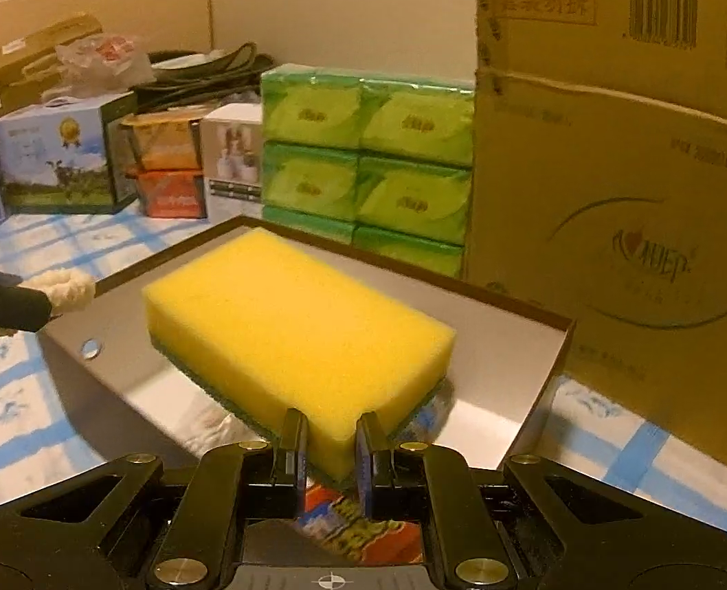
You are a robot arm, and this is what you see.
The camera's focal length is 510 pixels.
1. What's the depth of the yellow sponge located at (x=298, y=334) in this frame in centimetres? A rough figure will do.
Approx. 16 cm.
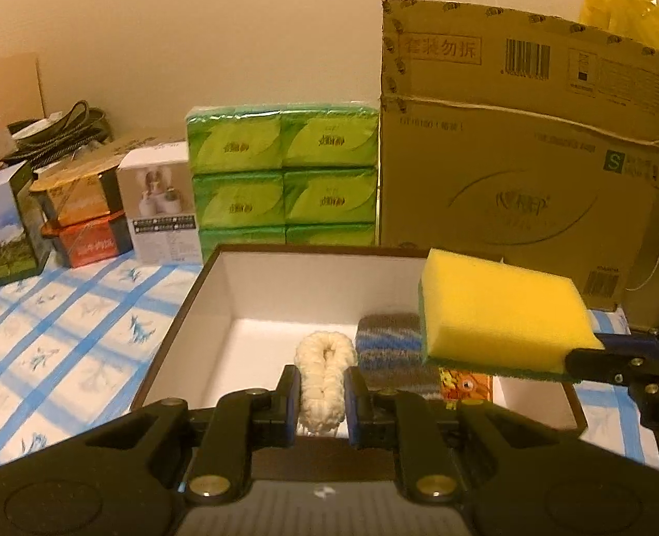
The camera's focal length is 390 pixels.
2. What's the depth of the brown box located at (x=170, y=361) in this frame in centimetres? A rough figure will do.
Approx. 31 cm.
